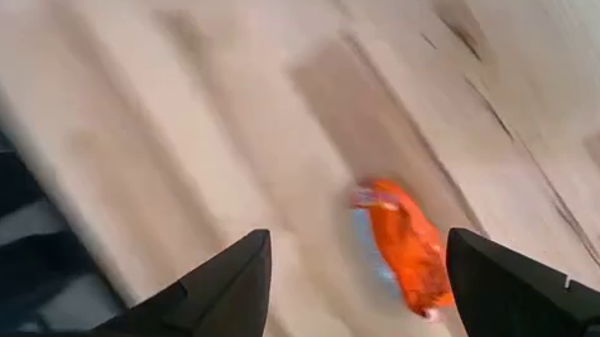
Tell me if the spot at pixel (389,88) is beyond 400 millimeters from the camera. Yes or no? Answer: No
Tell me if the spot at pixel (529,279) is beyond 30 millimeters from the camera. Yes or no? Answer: Yes
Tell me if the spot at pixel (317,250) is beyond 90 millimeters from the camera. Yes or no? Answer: Yes
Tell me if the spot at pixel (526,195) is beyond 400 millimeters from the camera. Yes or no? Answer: No
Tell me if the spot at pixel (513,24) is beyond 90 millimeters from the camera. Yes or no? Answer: Yes
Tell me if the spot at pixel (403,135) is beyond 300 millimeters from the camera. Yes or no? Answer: No
